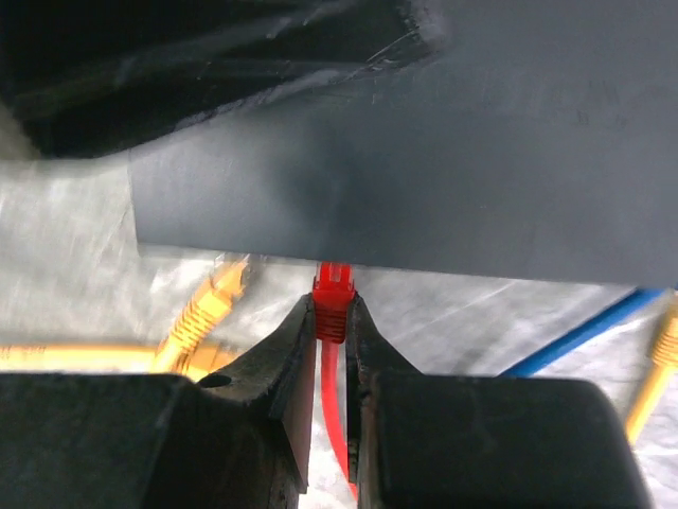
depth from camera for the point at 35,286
Around 149 mm
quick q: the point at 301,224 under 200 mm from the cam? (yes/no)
Yes
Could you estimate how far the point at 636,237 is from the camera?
Around 117 mm
